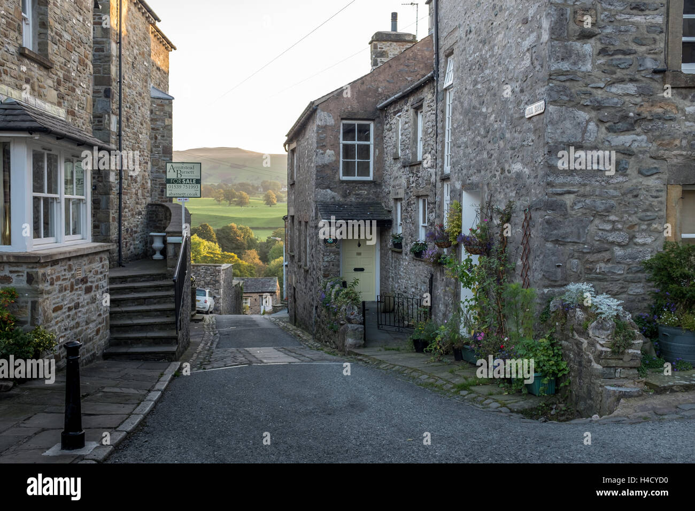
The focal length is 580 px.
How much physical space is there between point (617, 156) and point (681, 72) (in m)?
1.26

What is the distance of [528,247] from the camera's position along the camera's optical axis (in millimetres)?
7754

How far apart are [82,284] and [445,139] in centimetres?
763

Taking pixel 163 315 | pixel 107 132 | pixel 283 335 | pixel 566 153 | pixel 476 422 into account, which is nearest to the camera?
pixel 476 422

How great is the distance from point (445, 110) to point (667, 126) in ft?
17.8

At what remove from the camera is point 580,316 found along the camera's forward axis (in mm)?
6629

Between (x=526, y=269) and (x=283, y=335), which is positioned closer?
(x=526, y=269)

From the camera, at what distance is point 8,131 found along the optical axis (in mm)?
6949

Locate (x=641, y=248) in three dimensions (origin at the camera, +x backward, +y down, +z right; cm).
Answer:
(-735, -9, 370)

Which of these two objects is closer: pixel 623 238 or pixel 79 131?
pixel 623 238

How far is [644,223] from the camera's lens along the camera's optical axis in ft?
24.0

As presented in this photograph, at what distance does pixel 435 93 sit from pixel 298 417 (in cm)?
872

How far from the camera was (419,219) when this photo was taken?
14.5 metres

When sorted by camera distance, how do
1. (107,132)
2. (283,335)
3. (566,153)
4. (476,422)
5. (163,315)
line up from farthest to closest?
(283,335), (107,132), (163,315), (566,153), (476,422)

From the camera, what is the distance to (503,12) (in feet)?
28.3

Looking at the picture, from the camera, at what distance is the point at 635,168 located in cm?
729

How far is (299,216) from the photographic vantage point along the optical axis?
20.4 metres

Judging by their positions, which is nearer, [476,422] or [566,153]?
[476,422]

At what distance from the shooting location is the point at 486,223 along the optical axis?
902cm

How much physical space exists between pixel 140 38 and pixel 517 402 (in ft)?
50.1

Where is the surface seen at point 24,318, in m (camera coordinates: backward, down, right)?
(-7.27, 0.78, -4.02)

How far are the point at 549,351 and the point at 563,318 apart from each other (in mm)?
436

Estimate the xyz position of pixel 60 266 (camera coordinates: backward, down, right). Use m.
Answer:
(-7.93, 0.16, -3.90)
